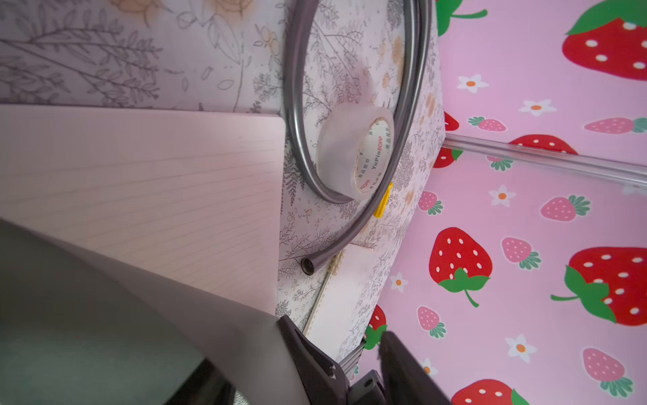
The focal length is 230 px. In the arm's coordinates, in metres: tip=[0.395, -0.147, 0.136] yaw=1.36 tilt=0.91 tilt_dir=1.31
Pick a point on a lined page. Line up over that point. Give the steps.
Lined page: at (140, 182)
Spot straight below the gripper: (182, 232)
Error right in the image ~ -0.013 m
Error up in the image ~ 0.040 m
Image right, in the arm's axes = (cos(yaw), sin(yaw)) = (cos(1.36), sin(1.36)) = (0.209, 0.978)
Image up, in the arm's axes = (-sin(yaw), cos(yaw)) = (-0.978, 0.209)
Move = error right * image right + error up * image up = -0.013 * (0.209, 0.978) + 0.040 * (-0.978, 0.209) = (-0.042, -0.004) m
Goal = tip + move = (0.395, -0.147) + (-0.042, -0.004) = (0.353, -0.151) m
Length of the move = sqrt((-0.042)**2 + (-0.004)**2) = 0.042 m
Lined up already (within 0.02 m)? 0.042 >= 0.02, so no
